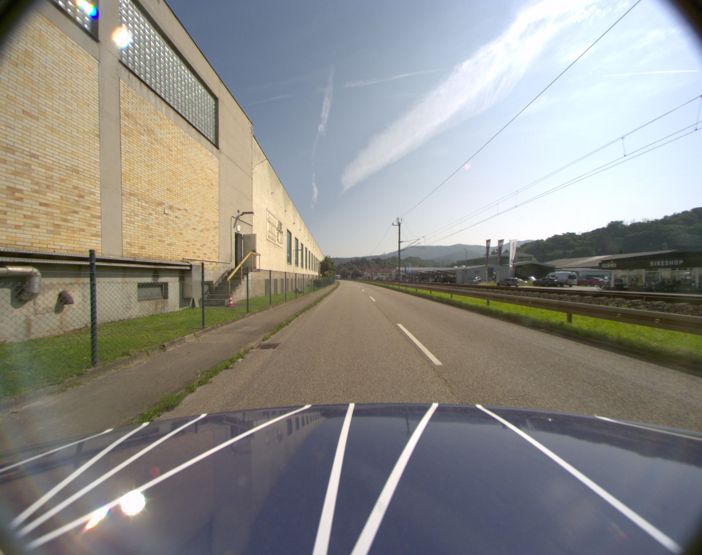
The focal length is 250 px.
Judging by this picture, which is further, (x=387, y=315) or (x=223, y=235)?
(x=223, y=235)

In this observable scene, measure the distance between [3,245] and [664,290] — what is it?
4587 cm

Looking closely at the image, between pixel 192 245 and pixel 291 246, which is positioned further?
pixel 291 246

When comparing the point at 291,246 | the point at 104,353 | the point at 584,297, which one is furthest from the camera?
the point at 291,246

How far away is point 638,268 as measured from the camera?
1201 inches

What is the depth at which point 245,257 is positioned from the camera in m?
14.0

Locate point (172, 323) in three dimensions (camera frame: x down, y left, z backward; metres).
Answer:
(1.33, 5.53, -7.58)

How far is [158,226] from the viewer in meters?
8.40

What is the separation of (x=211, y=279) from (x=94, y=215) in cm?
519

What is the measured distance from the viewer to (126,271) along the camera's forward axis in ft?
22.7

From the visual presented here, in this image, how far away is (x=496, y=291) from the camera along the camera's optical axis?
18.1m

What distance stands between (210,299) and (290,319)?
421cm

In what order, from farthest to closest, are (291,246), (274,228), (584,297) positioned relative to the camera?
1. (291,246)
2. (274,228)
3. (584,297)

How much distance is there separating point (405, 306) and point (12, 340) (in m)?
13.3

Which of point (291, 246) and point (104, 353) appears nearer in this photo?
point (104, 353)

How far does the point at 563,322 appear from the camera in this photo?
762cm

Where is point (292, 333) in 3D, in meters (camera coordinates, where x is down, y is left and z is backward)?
(1.66, 1.89, -7.74)

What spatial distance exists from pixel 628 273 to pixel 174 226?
47757mm

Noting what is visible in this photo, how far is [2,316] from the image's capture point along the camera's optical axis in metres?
4.78

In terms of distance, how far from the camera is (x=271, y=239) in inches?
837

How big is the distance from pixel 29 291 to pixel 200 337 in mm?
3172

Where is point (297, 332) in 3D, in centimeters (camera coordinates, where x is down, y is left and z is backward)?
(165, 176, -788)

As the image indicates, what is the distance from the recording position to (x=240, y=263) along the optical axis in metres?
14.1
